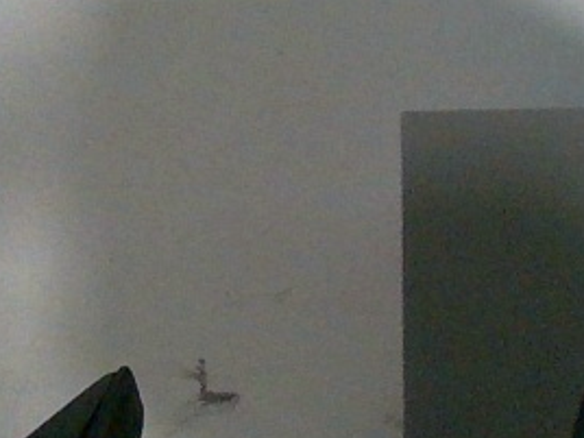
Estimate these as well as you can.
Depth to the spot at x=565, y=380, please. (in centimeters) Depth: 9.8 centimeters.
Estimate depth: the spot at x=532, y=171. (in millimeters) Looks like 102 millimeters.
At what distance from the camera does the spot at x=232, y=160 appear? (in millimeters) Depth: 194 millimeters.
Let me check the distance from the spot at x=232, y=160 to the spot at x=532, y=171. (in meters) It comes to 0.102 meters.
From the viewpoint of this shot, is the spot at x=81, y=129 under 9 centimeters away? No.
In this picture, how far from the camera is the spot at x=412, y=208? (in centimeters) It's 10.5 centimeters away.
